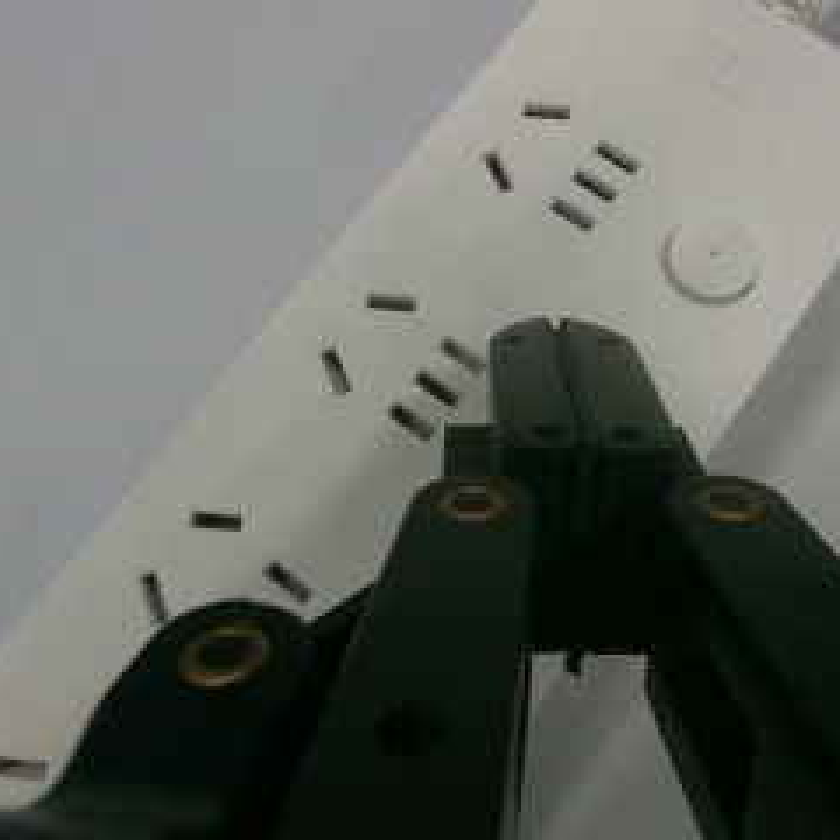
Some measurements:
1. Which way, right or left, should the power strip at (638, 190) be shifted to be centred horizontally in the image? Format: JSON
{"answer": "left"}
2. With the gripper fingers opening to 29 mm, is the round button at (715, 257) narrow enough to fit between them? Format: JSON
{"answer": true}
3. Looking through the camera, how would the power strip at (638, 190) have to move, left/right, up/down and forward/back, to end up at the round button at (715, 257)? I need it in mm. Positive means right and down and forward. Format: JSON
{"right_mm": 11, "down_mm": 12, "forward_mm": -5}
